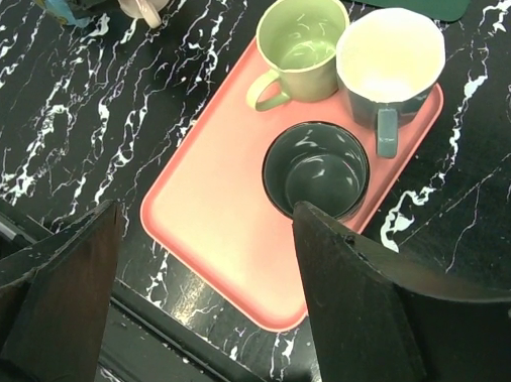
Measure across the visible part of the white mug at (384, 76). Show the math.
Real size: about 8.0 cm
Edges: (336, 50), (426, 99)
Size in pixels = sqrt((426 - 336)^2 + (99 - 50)^2) = 102 px
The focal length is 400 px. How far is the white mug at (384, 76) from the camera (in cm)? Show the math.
Depth = focal length * real size / size in pixels = 400 * 8.0 / 102 = 31.4 cm
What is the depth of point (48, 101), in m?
0.581
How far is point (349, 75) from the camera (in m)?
0.326
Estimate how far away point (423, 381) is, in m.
0.063
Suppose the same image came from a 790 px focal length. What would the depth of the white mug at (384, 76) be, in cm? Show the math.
Depth = focal length * real size / size in pixels = 790 * 8.0 / 102 = 62.0 cm
